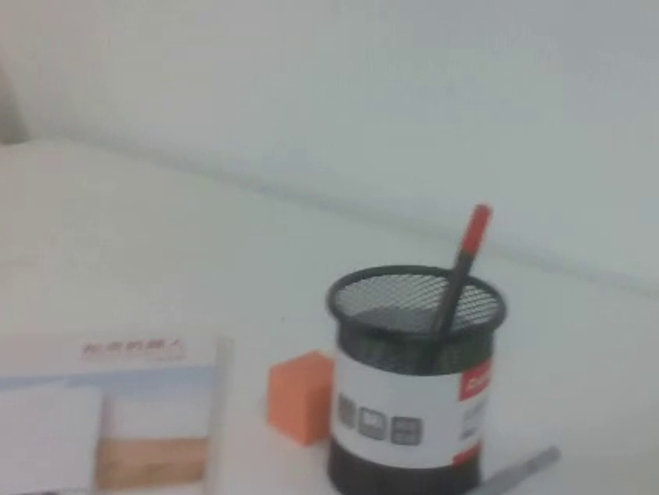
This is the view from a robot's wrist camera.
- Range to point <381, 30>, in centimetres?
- Approximately 82.1 cm.
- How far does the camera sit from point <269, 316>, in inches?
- I'd estimate 27.3 in.
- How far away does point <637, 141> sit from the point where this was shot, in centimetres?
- Point <637, 141> sits about 70.5 cm away.
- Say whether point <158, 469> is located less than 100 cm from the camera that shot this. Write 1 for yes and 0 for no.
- 1
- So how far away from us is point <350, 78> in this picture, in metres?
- The camera is 0.860 m from point <350, 78>.
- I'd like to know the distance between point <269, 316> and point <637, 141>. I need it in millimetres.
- Just about 307 mm.
